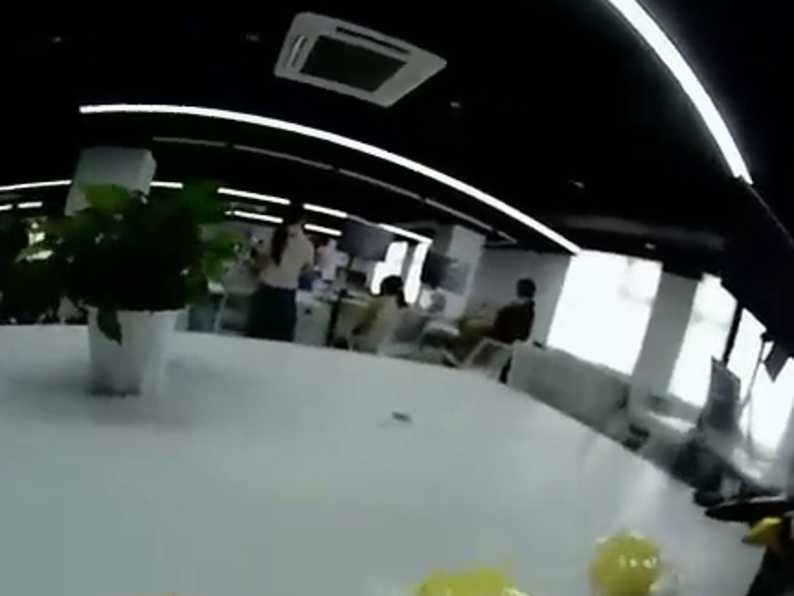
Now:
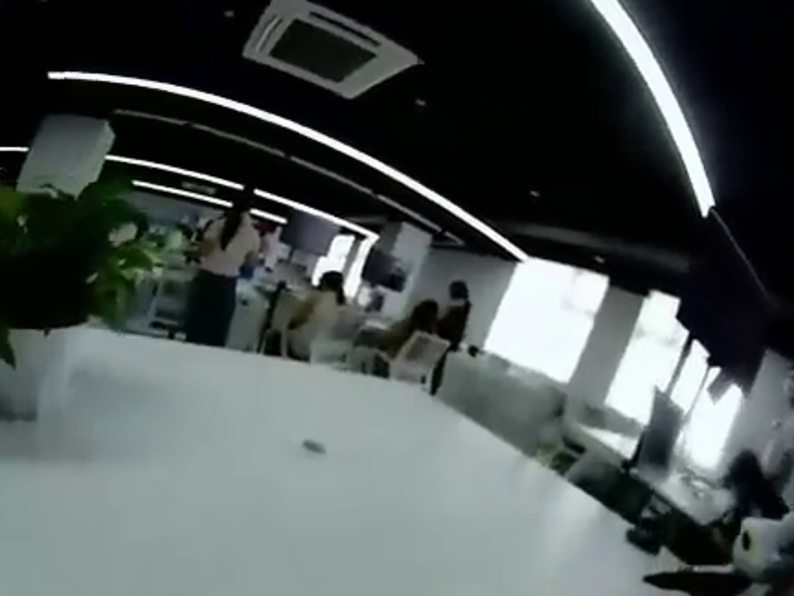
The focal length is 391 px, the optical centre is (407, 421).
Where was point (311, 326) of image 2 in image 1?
[375, 330]
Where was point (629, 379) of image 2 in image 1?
[689, 365]
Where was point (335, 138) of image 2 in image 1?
[378, 147]
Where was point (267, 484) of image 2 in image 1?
[364, 443]
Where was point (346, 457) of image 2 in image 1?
[429, 428]
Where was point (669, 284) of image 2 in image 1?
[714, 263]
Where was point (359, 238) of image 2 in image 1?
[413, 243]
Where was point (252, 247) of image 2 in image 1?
[307, 260]
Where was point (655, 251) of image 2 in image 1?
[701, 233]
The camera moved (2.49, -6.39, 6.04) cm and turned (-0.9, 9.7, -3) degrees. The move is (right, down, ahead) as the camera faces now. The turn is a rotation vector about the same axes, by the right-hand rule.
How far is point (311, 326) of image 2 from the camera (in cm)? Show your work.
In image 1: (375, 330)
Lens distortion: small
With the camera's turn undone = (375, 330) rotated by (0.9, -9.7, 3) degrees = (312, 317)
Parallax in y = 317 - 326 = -9 px, too small to triangulate
Depth by eye ≈ 278.5 cm
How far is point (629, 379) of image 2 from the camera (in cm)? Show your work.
In image 1: (689, 365)
Lens distortion: too large to triangulate
Depth by eye ≈ 400.6 cm
